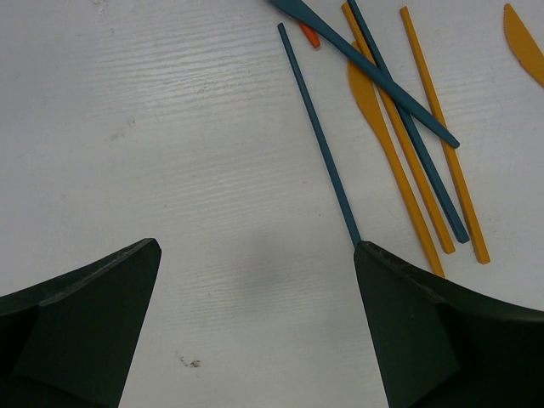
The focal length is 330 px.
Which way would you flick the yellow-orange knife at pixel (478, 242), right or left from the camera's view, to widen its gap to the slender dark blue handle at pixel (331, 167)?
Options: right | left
right

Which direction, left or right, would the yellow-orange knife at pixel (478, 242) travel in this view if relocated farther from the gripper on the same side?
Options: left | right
right

